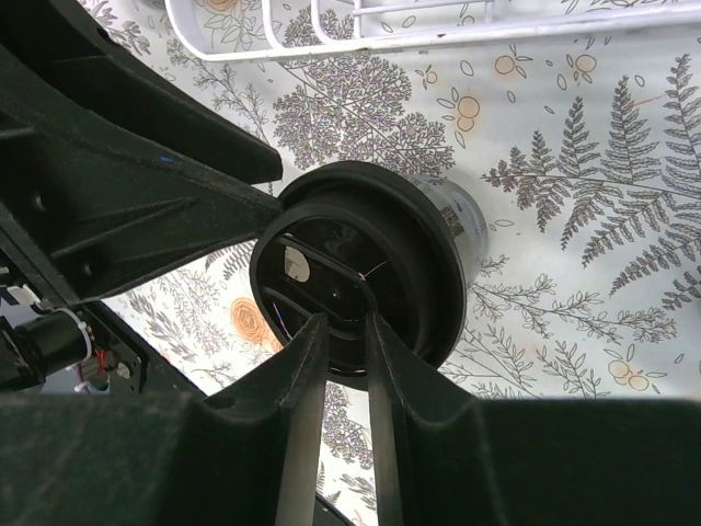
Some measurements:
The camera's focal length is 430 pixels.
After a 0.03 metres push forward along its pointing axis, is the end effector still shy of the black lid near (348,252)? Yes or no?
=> No
